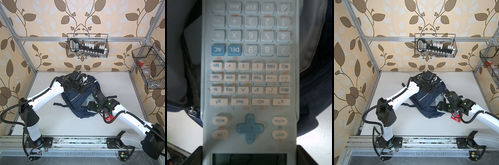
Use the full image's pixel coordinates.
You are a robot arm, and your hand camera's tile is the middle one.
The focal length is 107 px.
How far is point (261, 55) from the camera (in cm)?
8.4
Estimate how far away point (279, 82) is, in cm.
8.3
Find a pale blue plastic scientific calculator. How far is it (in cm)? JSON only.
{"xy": [249, 72], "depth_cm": 8.4}
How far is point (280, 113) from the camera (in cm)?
8.2
